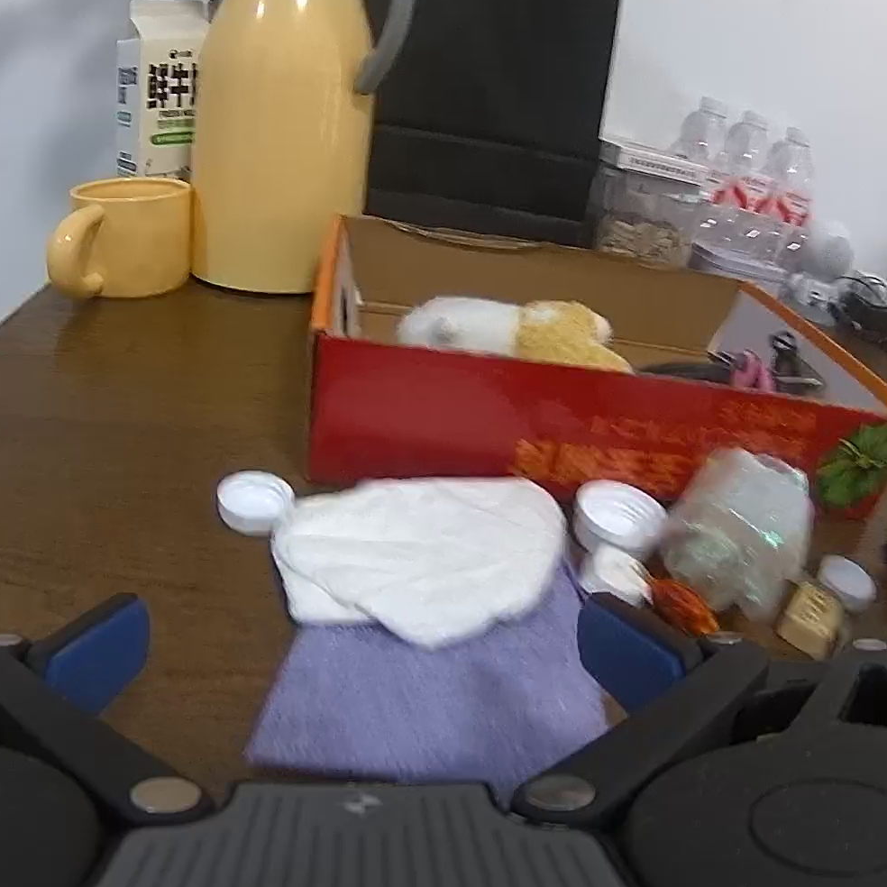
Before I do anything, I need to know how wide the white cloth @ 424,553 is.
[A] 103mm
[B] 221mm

A

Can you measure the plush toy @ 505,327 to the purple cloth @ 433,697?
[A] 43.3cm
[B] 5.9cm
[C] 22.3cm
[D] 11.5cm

C

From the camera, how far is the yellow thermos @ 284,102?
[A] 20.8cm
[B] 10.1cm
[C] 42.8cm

C

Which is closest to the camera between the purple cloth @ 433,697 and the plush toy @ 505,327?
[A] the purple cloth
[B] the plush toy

A

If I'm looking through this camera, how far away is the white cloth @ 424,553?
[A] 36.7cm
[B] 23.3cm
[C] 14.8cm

B

